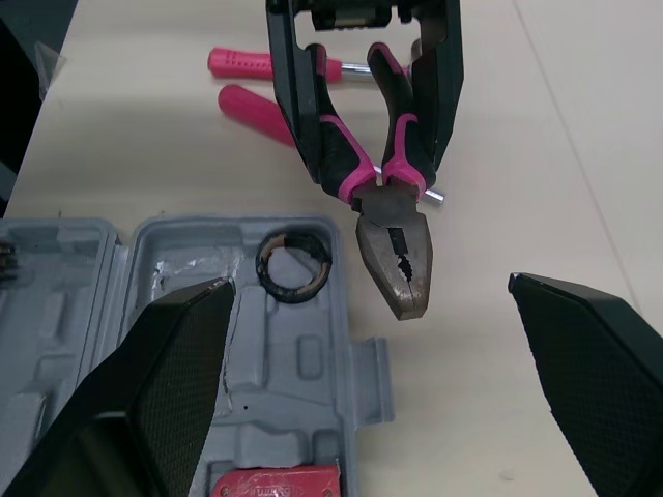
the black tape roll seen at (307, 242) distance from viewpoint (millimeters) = 244
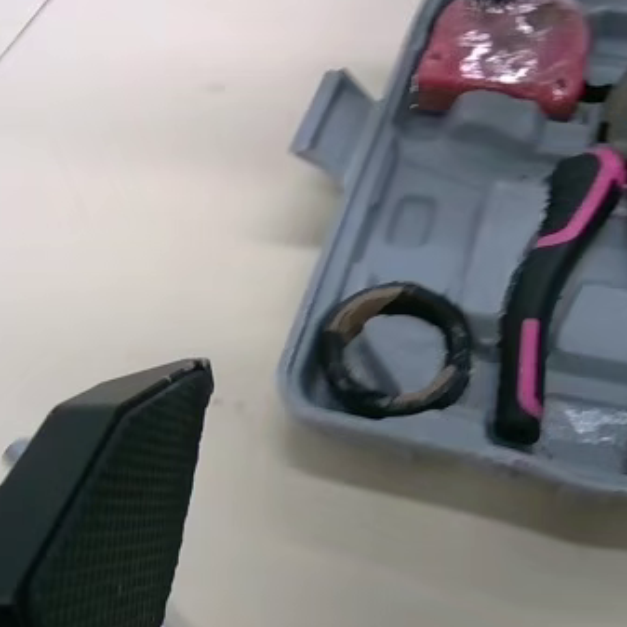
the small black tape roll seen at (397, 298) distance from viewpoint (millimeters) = 220
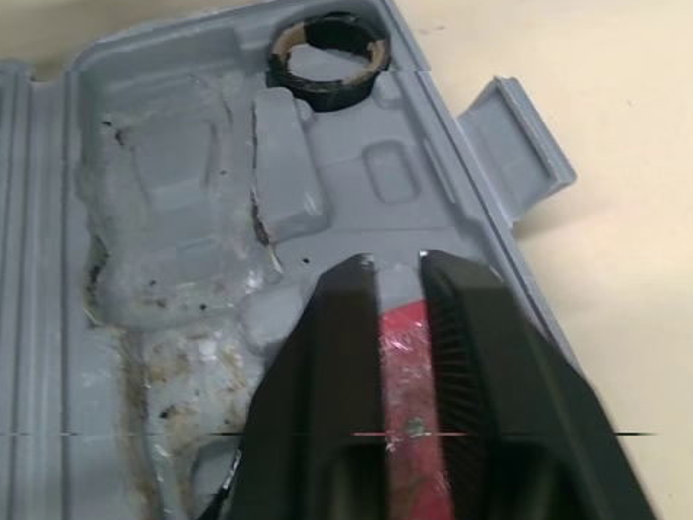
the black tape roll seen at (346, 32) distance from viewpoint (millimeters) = 215
